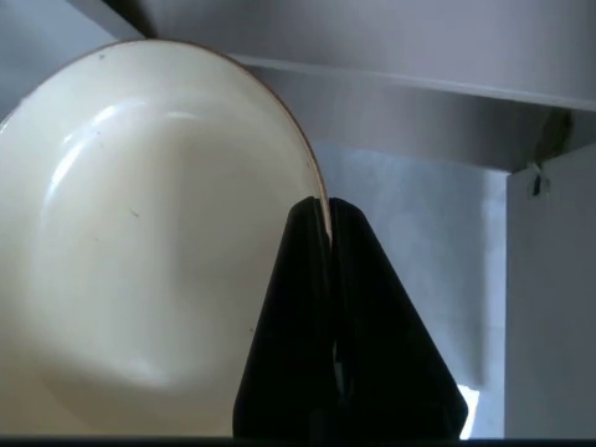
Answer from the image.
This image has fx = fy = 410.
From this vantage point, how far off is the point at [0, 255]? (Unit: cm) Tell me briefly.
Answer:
Roughly 16.2 centimeters.
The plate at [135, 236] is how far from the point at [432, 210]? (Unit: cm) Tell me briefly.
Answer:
Somewhere around 60.5 centimeters.
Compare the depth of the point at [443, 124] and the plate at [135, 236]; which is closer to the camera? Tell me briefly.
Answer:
The plate at [135, 236], it seems.
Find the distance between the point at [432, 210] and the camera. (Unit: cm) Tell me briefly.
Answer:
Roughly 69.8 centimeters.
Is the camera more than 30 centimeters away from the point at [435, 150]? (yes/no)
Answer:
Yes.
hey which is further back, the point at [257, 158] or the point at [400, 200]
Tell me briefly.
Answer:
Probably the point at [400, 200].
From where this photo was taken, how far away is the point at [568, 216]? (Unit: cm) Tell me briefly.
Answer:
40.8 centimeters, roughly.
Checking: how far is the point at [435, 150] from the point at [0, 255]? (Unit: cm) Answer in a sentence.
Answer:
My estimate is 54.3 centimeters.
